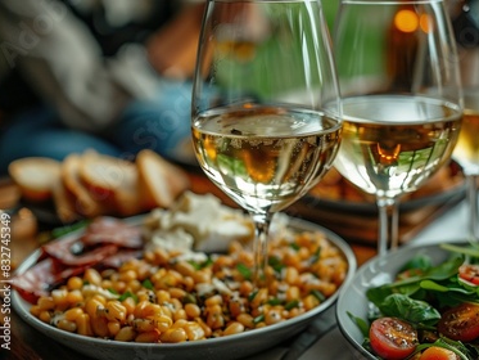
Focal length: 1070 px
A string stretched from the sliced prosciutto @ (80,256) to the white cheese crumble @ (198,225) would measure 10.0 cm.
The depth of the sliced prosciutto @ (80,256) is 87.7 cm.
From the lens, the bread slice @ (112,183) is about 104.9 cm away.
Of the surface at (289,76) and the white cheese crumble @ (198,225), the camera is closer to the surface at (289,76).
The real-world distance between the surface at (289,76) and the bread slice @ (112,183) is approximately 33.8 cm.
